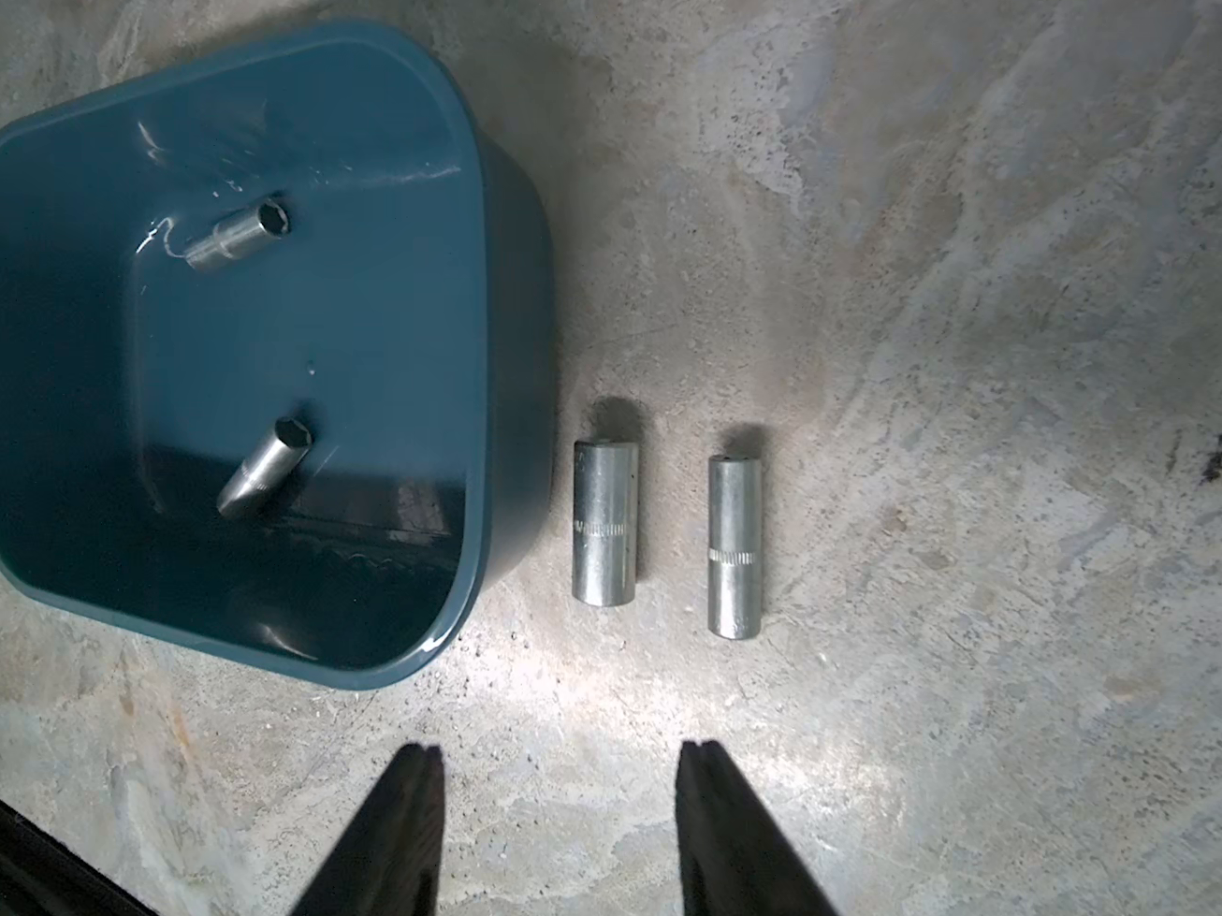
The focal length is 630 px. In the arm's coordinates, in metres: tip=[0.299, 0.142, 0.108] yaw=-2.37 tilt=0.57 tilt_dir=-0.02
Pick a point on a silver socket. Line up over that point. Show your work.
Silver socket: at (604, 464)
Spot straight below the gripper: (696, 574)
Gap right in the picture ≈ -0.023 m
Gap up in the picture ≈ 0.032 m
Picture right, in the arm's axes = (cos(yaw), sin(yaw)) = (cos(-2.37), sin(-2.37)) = (-0.717, -0.697)
Picture up, in the arm's axes = (-sin(yaw), cos(yaw)) = (0.697, -0.717)
Move = gap right × picture right + gap up × picture up = -0.023 × (-0.717, -0.697) + 0.032 × (0.697, -0.717) = (0.039, -0.007) m
New position = tip + move = (0.299, 0.142) + (0.039, -0.007) = (0.338, 0.135) m
Length of the move = √(0.039² + (-0.007)²) = 0.040 m
Lined up to begin with (within 0.02 m)? 0.040 ≥ 0.02, so no
